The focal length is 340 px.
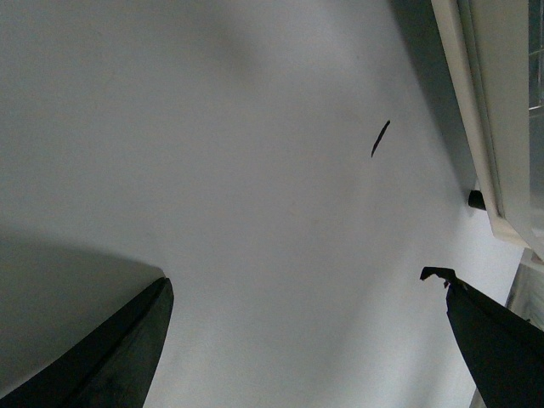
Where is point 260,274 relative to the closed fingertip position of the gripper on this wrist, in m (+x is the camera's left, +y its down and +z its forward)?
(0.013, 0.003, 0.026)

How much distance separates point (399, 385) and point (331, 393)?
125 millimetres

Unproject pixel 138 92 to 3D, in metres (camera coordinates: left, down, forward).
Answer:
(0.032, -0.028, 0.082)

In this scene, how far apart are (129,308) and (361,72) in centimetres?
12.6

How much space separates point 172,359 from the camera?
10.6 cm

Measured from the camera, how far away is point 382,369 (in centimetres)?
25.0

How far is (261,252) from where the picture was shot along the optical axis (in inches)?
4.92

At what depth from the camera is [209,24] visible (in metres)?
0.090

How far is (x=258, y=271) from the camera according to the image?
0.126 meters

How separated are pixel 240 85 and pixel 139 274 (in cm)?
6.2

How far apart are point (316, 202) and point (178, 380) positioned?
0.272ft

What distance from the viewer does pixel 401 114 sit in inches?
7.01

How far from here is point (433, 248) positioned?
26.9 cm

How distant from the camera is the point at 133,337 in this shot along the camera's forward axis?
2.98 inches

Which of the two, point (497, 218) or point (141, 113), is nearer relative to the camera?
point (141, 113)

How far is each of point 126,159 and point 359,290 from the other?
0.150m

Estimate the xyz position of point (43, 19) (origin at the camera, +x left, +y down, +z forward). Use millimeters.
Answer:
(45, -37, 66)

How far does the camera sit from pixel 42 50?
0.067 m

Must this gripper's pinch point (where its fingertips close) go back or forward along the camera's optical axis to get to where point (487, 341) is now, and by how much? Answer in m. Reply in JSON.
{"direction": "back", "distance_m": 0.021}

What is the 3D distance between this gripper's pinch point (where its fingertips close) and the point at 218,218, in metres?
0.032

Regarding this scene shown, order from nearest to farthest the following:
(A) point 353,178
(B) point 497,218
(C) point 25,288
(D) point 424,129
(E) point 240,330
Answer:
1. (C) point 25,288
2. (E) point 240,330
3. (A) point 353,178
4. (D) point 424,129
5. (B) point 497,218

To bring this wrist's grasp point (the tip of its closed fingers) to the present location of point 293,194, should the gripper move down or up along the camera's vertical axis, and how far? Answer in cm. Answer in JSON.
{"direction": "up", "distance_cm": 2.7}

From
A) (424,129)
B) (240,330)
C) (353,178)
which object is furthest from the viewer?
(424,129)

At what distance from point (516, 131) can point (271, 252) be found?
135mm

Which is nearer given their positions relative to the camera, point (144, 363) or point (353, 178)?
point (144, 363)

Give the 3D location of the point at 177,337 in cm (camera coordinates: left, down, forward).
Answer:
(3.0, 4.0, 10.6)

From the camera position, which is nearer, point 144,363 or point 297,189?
point 144,363
